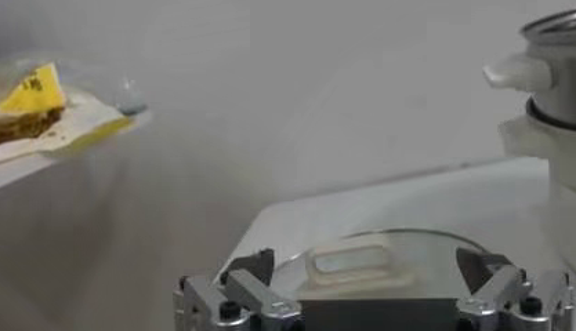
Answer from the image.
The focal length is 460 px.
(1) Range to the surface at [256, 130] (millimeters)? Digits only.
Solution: 760
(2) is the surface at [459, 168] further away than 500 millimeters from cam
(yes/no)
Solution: Yes
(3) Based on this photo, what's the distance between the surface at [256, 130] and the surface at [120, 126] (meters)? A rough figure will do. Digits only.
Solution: 0.25
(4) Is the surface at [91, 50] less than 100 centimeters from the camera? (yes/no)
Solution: Yes
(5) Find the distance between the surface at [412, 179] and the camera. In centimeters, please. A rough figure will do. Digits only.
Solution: 71
